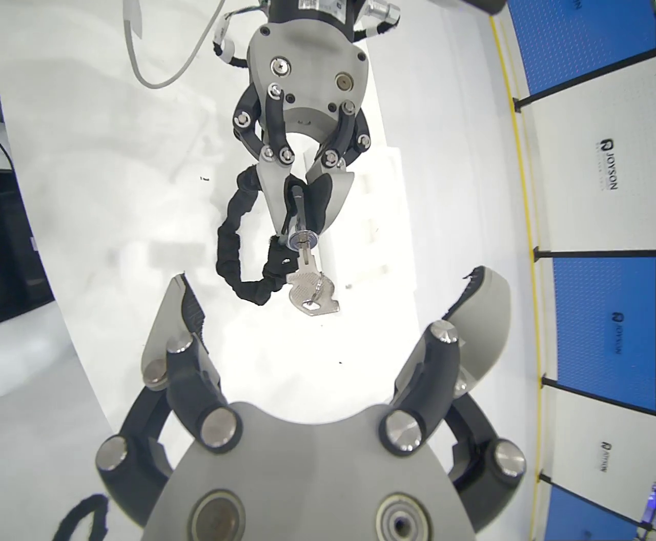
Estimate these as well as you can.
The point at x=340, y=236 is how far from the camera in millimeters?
439mm
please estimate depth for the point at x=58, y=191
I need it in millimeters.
274mm
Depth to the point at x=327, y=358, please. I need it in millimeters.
473mm
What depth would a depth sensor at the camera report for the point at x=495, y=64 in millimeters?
1934mm
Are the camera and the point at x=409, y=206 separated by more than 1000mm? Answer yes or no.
Yes
